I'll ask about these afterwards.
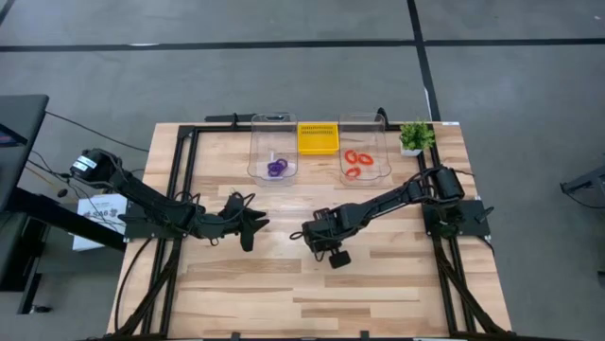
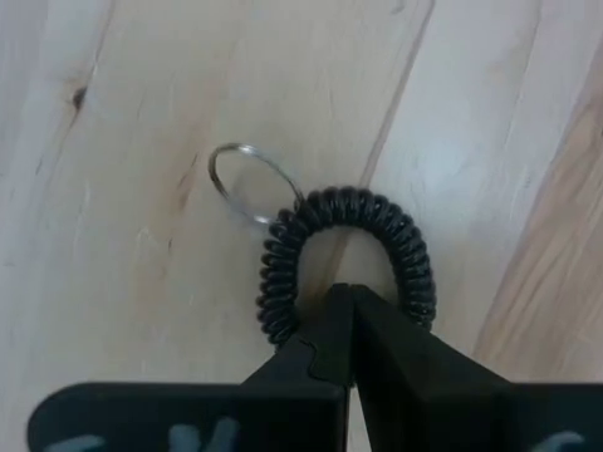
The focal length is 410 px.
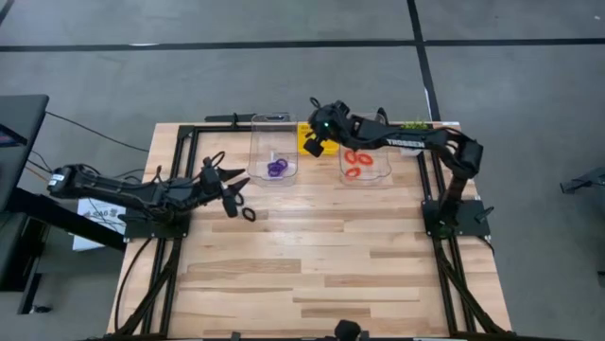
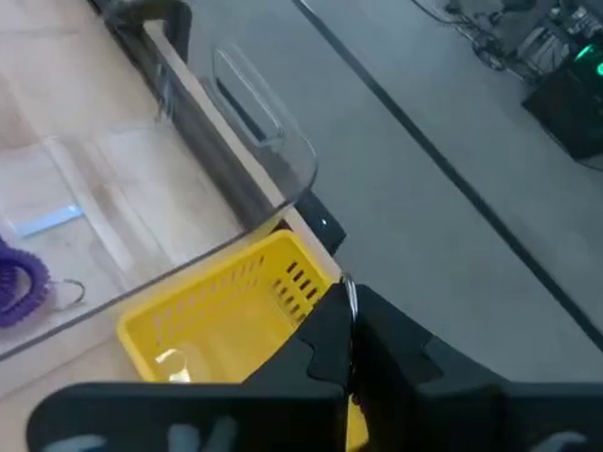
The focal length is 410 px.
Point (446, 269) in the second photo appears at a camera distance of 10.8 cm.
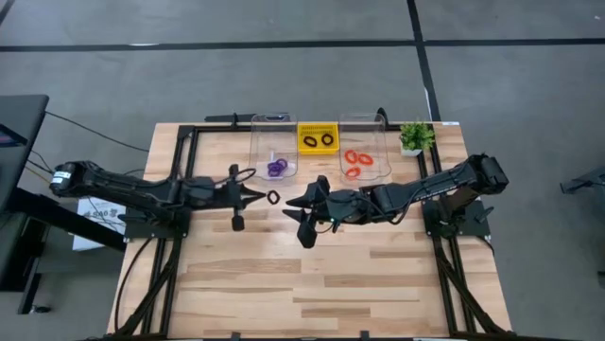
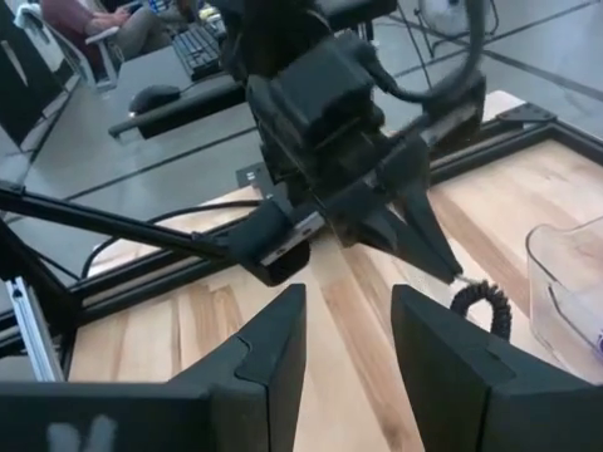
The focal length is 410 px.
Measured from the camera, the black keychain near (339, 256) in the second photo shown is 10.6 cm away.
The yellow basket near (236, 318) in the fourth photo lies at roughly 26.8 cm from the camera.
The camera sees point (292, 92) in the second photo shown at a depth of 10.3 cm.
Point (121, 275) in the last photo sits 57.4 cm from the camera.
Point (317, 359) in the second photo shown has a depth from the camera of 6.5 cm.
